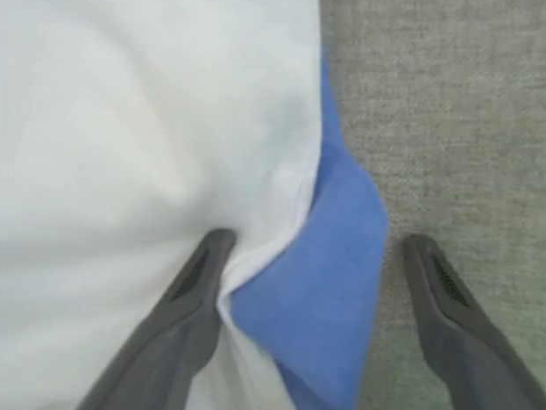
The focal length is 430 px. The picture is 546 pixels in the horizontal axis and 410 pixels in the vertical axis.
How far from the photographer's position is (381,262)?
0.10 m

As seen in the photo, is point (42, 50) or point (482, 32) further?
point (42, 50)

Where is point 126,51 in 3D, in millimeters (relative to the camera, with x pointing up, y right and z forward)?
(37, -35, 106)

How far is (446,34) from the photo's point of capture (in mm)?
88

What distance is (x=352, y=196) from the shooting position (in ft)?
0.31

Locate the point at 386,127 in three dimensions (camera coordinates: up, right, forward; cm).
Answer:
(1.7, 2.4, 9.1)

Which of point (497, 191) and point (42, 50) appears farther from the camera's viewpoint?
point (42, 50)

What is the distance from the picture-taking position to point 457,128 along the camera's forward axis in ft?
0.29

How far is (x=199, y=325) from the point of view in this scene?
0.08m

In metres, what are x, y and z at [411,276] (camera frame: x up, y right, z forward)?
(-0.015, 0.029, 0.089)

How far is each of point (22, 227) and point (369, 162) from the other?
8.5 centimetres

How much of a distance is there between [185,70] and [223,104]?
0.49 inches

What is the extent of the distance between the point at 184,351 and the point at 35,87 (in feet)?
0.26

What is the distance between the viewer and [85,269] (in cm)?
11.0

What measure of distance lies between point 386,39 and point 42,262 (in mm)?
97

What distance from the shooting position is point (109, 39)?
0.11 m

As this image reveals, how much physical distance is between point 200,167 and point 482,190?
62mm

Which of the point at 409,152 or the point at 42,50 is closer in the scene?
the point at 409,152

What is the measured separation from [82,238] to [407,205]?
0.255 feet

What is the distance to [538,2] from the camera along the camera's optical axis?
0.08m

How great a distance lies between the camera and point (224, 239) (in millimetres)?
99
